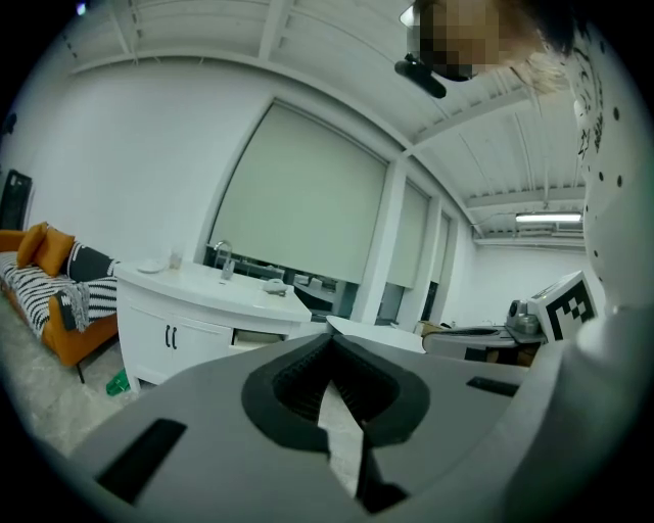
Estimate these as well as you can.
Let me know the depth of the drawer at x=259, y=336. (Unit: meters)
Around 0.74 m

Which one is closer up, the spot at pixel x=283, y=195 or the spot at pixel x=401, y=271?
The spot at pixel x=283, y=195

Which of the spot at pixel x=236, y=140 and the spot at pixel x=370, y=135 is at the greater distance from the camera?
The spot at pixel x=370, y=135

